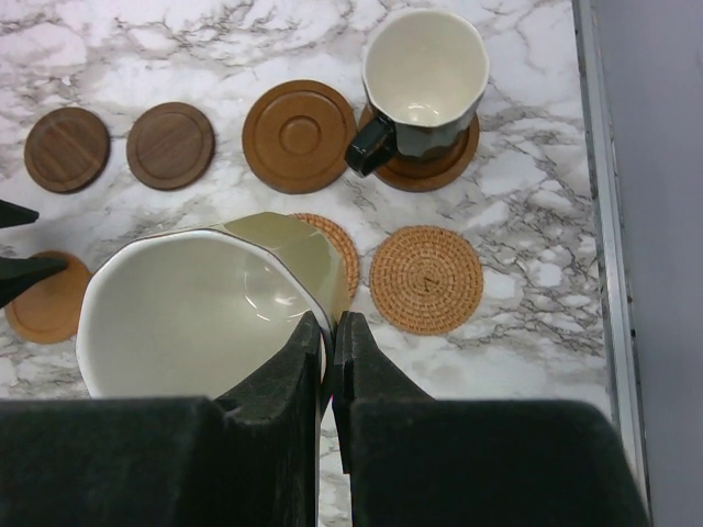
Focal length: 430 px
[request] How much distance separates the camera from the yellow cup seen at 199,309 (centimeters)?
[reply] I'd estimate 17.3 cm.
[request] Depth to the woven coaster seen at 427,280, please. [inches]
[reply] Depth: 15.0 in.
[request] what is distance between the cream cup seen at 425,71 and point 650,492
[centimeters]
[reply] Close to 42.6 cm.
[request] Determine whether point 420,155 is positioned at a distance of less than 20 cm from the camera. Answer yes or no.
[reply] No.
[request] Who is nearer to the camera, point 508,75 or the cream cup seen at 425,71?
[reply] I'd say the cream cup seen at 425,71.
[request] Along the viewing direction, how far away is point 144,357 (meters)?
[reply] Approximately 0.152 m.
